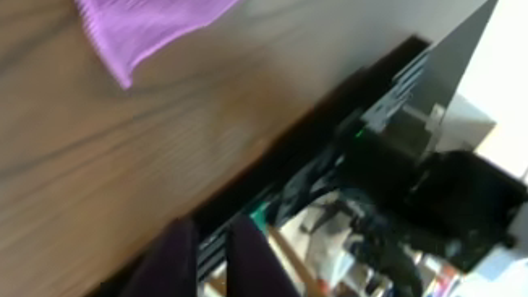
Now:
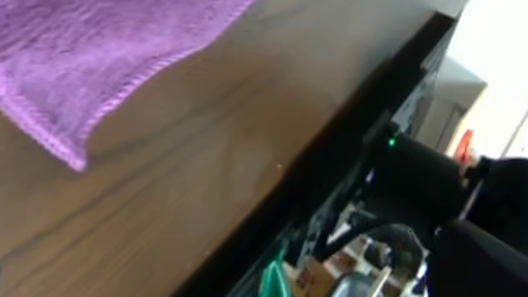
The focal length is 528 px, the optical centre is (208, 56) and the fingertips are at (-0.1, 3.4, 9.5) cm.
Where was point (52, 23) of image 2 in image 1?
out of view
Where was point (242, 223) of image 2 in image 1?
[230, 180]
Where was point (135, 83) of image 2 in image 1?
[163, 41]
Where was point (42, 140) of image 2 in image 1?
[109, 64]
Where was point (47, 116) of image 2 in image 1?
[114, 49]
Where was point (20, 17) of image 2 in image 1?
out of view
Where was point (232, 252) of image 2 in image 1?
[221, 200]
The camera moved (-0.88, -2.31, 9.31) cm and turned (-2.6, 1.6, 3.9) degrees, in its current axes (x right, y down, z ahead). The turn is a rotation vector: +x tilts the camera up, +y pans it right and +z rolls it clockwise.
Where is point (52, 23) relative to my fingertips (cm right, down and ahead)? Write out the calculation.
In image 1: out of view, so can't triangulate
Estimated depth ≈ 11.4 cm
Right of the camera = (x - centre x) · depth / focal length = (52 - 208) · 11.4 / 528 = -3.4 cm
Down from the camera = (y - centre y) · depth / focal length = (23 - 56) · 11.4 / 528 = -0.7 cm
From the fingertips = (right, down, depth) - fingertips = (-3.4, -0.7, 11.4) - (-0.1, 3.4, 9.5) = (-3.3, -4.1, 1.9) cm
If I closed now, would that point be between the fingertips? no
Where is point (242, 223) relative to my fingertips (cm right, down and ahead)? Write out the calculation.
In image 1: (230, 180)
Lens distortion: small
Corrected for the turn = (230, 180) rotated by (2.6, -1.6, -3.9) degrees = (223, 154)
Disparity in y = 154 - 223 = -69 px
Pixels from centre = 154 - 56 = 98 px
Depth = (focal length · move down - pixels from centre · move ahead) / disparity = (528 · (-2.31) - 98 · 9.31) / (-69) = (-1219.68 - 912.38) / (-69) = -2132.06 / (-69) = 30.9 cm
Right of the camera = (x - centre x) · depth / focal length = (242 - 208) · 30.9 / 528 = 2.0 cm
Down from the camera = (y - centre y) · depth / focal length = (223 - 56) · 30.9 / 528 = 9.8 cm
From the fingertips = (right, down, depth) - fingertips = (2.0, 9.8, 30.9) - (-0.1, 3.4, 9.5) = (2.1, 6.4, 21.4) cm
If I closed now, would that point be between the fingertips? no
